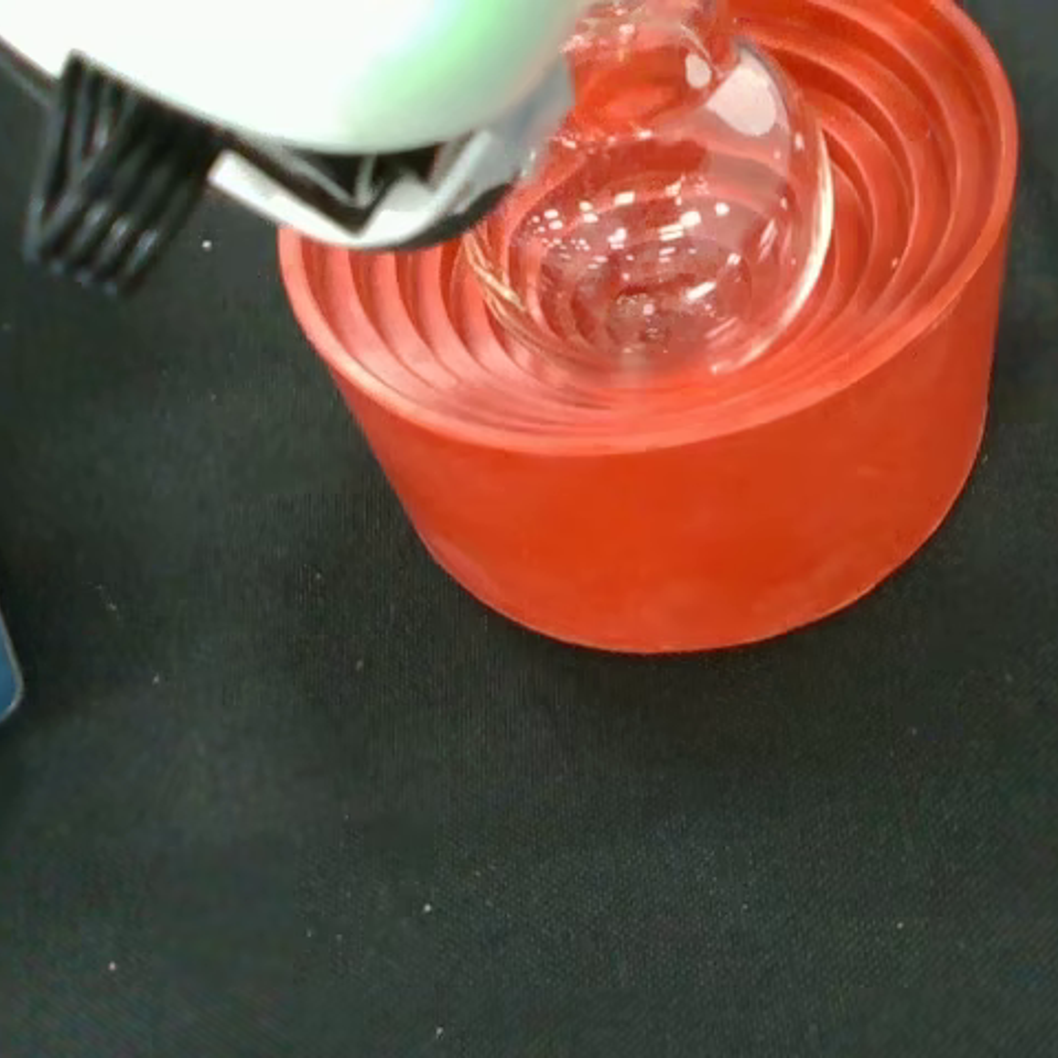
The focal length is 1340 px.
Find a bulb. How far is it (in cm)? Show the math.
Position in the image: (660, 243)
Edges: (583, 370), (754, 46)
Span in pixels = sqrt((754 - 583)**2 + (370 - 46)**2) = 366 px
Actual span ~ 4.5 cm
Distance from the camera = focal length * actual span / span in pixels = 1340 * 4.5 / 366 = 16.5 cm
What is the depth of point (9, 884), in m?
0.189
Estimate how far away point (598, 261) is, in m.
0.171
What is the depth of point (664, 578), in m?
0.172
